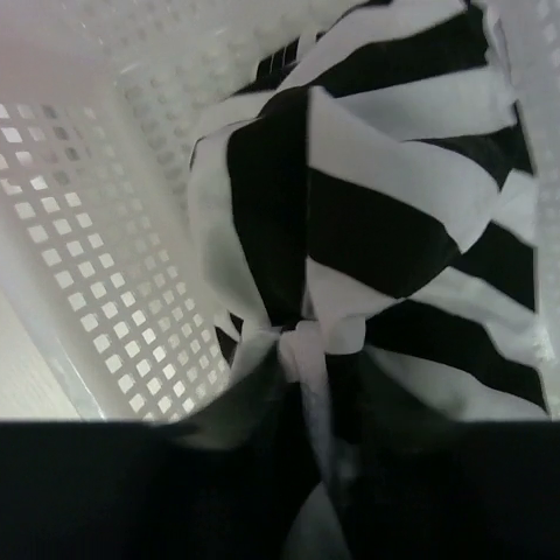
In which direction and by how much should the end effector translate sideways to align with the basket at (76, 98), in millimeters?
left by 122 millimeters
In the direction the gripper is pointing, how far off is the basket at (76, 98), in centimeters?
13.8 centimeters
